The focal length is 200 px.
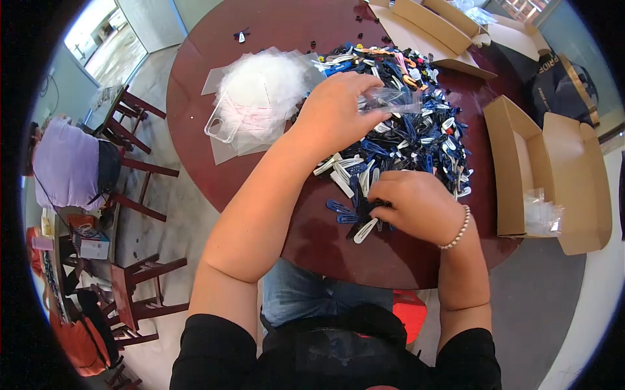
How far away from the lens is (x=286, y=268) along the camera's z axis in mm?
492

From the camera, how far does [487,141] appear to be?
369mm

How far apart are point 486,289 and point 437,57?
2.044 ft

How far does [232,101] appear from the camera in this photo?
0.970 feet

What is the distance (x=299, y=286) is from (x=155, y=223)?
121.2 centimetres

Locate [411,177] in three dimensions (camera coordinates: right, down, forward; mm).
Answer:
(94, -20, 216)

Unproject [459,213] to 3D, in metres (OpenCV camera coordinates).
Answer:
(0.147, 0.021, 0.192)

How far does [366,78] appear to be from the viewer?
0.668 ft

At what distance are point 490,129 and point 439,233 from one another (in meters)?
0.352

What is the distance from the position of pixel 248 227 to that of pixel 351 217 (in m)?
0.151

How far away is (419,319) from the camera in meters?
0.835

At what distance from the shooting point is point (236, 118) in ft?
0.968

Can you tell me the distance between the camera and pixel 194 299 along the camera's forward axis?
0.607 ft

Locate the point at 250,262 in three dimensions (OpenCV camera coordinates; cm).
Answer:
(-9.9, 8.4, 22.7)

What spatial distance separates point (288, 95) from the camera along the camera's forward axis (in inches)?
11.91

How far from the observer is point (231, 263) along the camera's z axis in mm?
215
